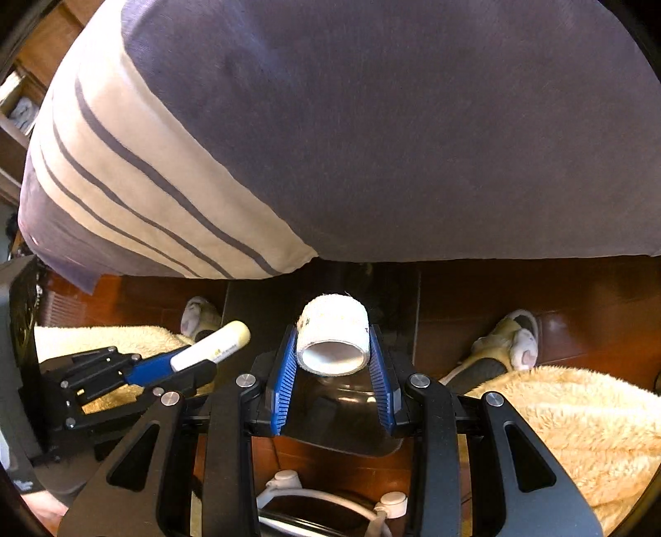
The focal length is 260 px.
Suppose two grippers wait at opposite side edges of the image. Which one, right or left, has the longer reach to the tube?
right

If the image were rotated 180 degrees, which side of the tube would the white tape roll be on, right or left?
left

